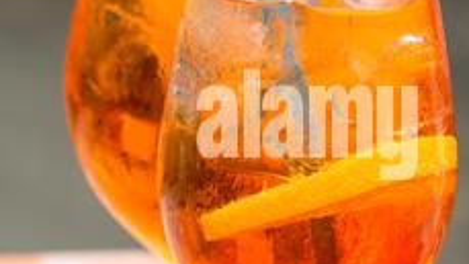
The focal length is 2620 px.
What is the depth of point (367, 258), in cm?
69.8
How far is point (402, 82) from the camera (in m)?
0.69
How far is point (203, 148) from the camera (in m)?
0.70
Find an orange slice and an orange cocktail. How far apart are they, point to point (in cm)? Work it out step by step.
Orange slice: at (334, 185), depth ≈ 68.9 cm
Orange cocktail: at (328, 203), depth ≈ 68.8 cm
Offset in the image plane ≈ 0.5 cm
Depth offset = 68.9 − 68.8 = 0.1 cm
Total distance = √(offset in the image plane² + depth offset²) = √(0.5² + 0.1²) = 0.5 cm
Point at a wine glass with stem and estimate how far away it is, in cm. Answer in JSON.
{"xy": [134, 111], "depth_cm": 78.8}
